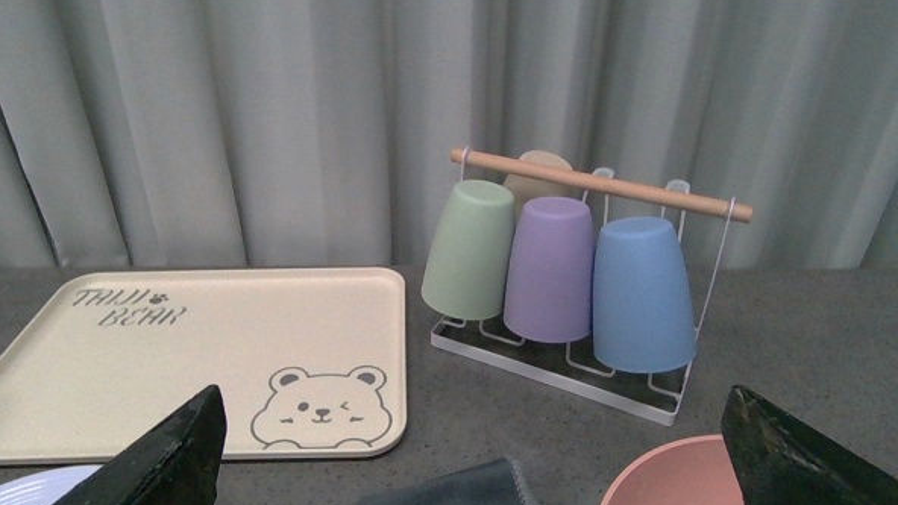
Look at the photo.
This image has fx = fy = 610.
are your jaws left of the pink bowl at (x=680, y=484)?
Options: Yes | No
-> Yes
Should the gripper go down or up in the frame to narrow its gap to the pink bowl at (x=680, y=484)?
Options: down | up
-> down
